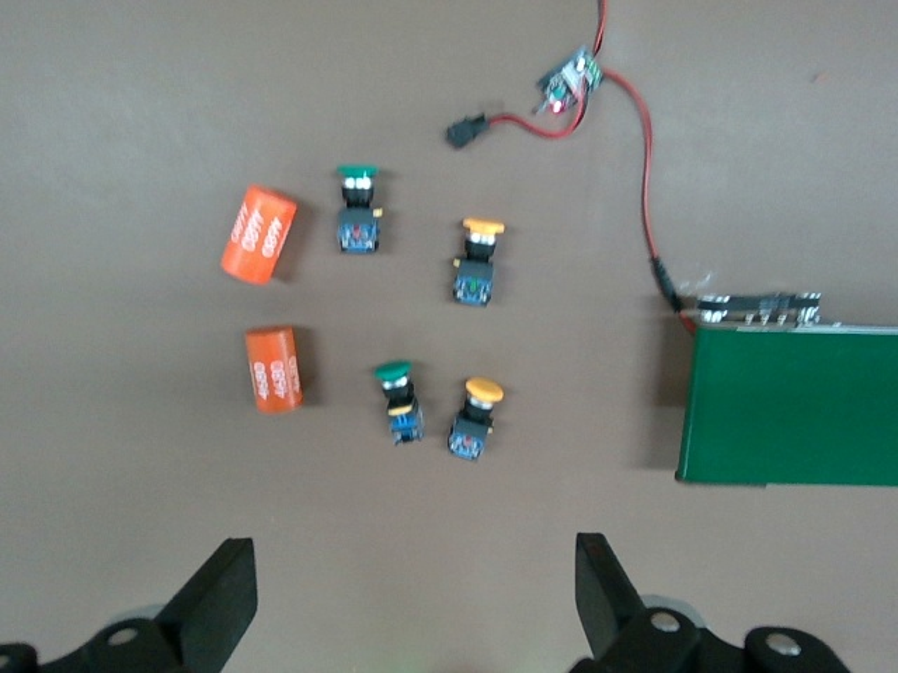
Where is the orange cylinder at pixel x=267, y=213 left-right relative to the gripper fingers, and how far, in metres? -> 0.157 m left
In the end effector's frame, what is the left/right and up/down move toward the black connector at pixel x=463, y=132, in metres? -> 0.019 m right; 0.224 m up
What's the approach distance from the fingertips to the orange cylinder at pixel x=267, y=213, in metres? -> 0.336 m
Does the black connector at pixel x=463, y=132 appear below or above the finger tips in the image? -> above
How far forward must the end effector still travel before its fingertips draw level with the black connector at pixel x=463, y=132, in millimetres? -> 351 mm
